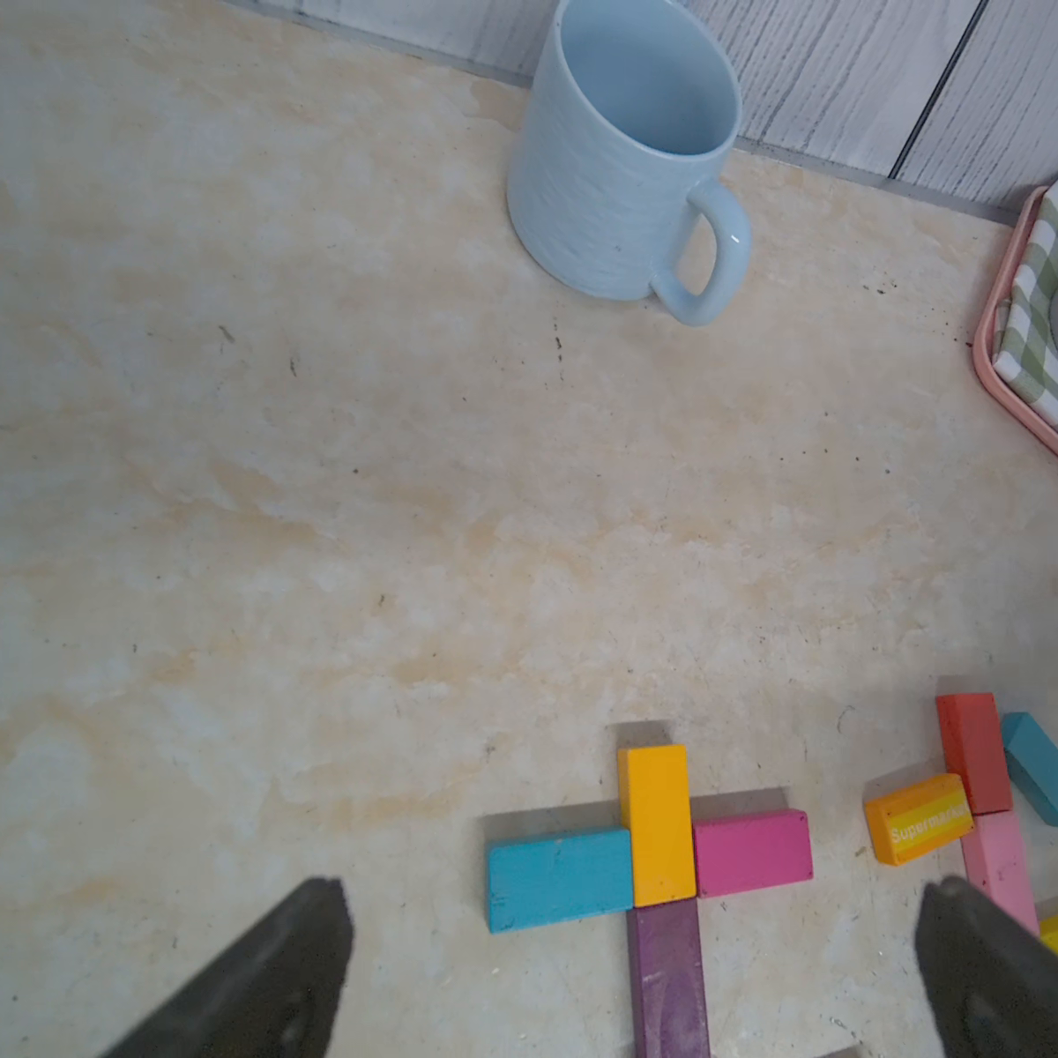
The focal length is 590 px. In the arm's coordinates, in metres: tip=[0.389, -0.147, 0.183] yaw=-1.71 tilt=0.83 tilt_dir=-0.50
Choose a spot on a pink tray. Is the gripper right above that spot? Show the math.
Pink tray: pixel (987, 367)
Spot straight below the gripper: (468, 801)
Gap right in the image ≈ 0.332 m
Gap up in the image ≈ 0.253 m
Image right, in the arm's axes = (cos(yaw), sin(yaw)) = (cos(-1.71), sin(-1.71)) = (-0.139, -0.990)
Image up, in the arm's axes = (-sin(yaw), cos(yaw)) = (0.990, -0.139)
Move = gap right · image right + gap up · image up = 0.332 · (-0.139, -0.990) + 0.253 · (0.990, -0.139) = (0.204, -0.364) m
New position = tip + move = (0.389, -0.147) + (0.204, -0.364) = (0.593, -0.511) m
Distance to move = √(0.204² + (-0.364)²) = 0.417 m
Lined up (within 0.02 m)? 0.417 ≥ 0.02, so no
